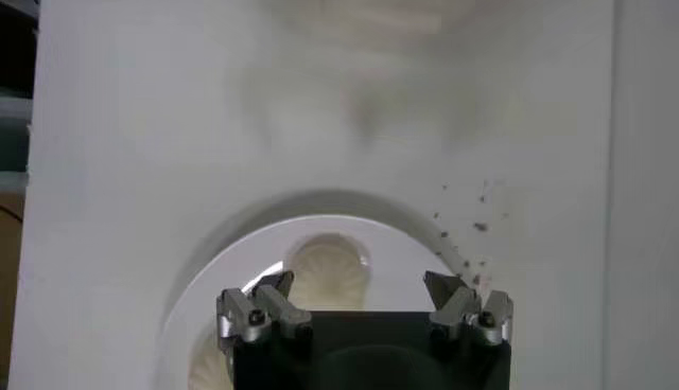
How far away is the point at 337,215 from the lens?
1.080 ft

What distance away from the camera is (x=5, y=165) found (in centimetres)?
78.7

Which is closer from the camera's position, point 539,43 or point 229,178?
point 229,178

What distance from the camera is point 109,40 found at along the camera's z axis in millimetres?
332

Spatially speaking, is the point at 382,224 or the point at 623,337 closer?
the point at 382,224

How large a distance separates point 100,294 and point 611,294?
53.4cm

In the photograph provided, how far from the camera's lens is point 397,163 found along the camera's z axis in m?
0.363

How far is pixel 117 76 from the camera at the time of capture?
33.2 cm

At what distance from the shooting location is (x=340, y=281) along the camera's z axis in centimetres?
34.6

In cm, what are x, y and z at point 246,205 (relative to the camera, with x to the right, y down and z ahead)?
(-9.6, 0.8, 34.5)

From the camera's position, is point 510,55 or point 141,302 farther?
point 510,55

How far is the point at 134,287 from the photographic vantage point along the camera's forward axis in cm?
33.1

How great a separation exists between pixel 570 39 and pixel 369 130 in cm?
25.3

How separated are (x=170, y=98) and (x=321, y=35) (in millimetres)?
163

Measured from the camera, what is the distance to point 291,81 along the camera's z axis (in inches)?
13.82

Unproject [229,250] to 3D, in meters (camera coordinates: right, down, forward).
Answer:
(-0.104, 0.050, 0.319)

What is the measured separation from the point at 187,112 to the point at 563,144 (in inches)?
15.82

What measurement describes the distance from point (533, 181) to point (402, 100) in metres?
0.170

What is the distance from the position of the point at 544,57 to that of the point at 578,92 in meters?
0.055

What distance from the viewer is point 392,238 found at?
338 millimetres

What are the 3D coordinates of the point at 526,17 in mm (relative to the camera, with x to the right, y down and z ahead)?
(203, -198, 381)
